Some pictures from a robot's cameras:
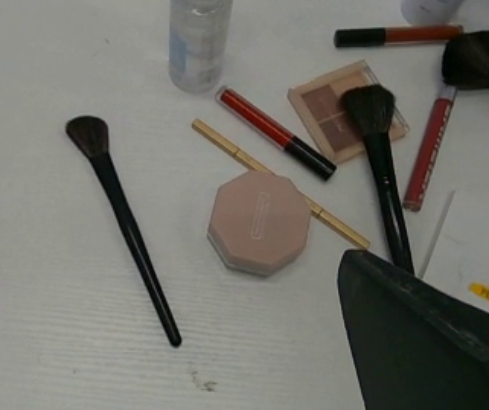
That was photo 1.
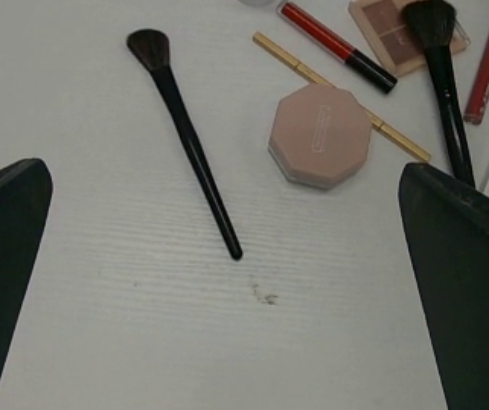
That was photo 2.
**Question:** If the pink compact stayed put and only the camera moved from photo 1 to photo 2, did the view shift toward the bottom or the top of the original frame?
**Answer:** The bottom.

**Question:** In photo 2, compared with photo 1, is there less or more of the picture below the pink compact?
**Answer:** More.

